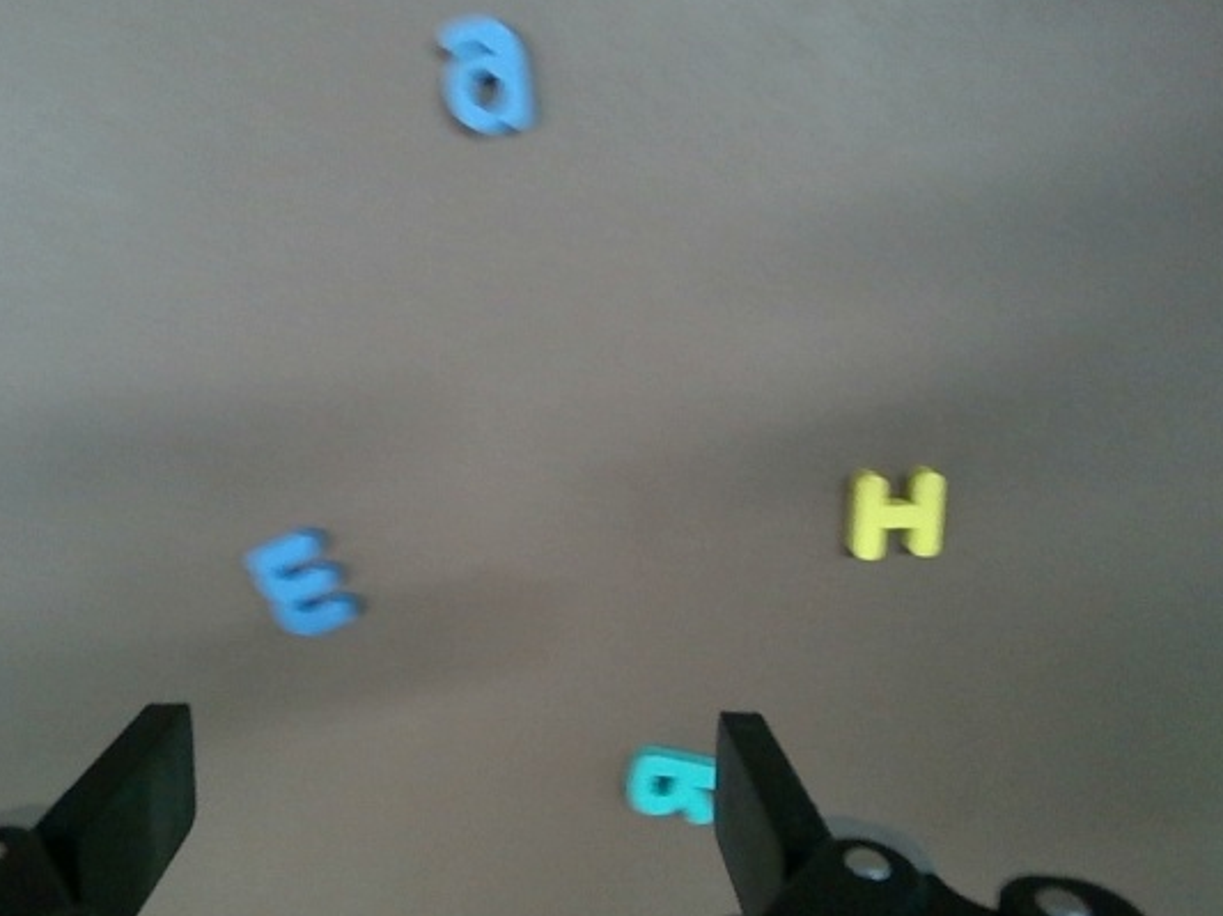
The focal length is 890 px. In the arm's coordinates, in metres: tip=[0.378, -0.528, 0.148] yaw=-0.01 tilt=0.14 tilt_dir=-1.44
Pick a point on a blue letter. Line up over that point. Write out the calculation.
Blue letter: at (487, 76)
Where the gripper would land: (473, 498)
Offset right in the picture ≈ 0.009 m
Offset up in the picture ≈ 0.139 m
Picture right, in the arm's axes = (cos(yaw), sin(yaw)) = (cos(-0.01), sin(-0.01)) = (1.000, -0.010)
Picture up, in the arm's axes = (-sin(yaw), cos(yaw)) = (0.010, 1.000)
Move = offset right × picture right + offset up × picture up = 0.009 × (1.000, -0.010) + 0.139 × (0.010, 1.000) = (0.010, 0.139) m
Goal = tip + move = (0.378, -0.528) + (0.010, 0.139) = (0.388, -0.389) m
Length of the move = √(0.010² + 0.139²) = 0.139 m
Lined up to begin with (within 0.02 m)? 0.139 ≥ 0.02, so no
